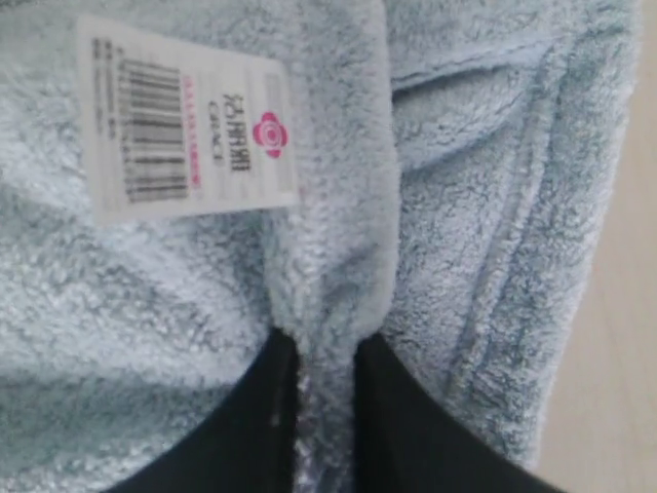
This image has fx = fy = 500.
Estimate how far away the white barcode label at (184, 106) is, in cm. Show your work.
Actual span ≈ 3.4 cm
Endpoints: (179, 41), (193, 215)
Span in the image = √((193 − 179)² + (215 − 41)²) = 175 px
Depth = focal length × actual span / span in the image = 500 × 3.4 / 175 = 9.7 cm
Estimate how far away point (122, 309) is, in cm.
11.4
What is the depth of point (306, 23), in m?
0.117
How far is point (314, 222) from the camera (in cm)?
11.3
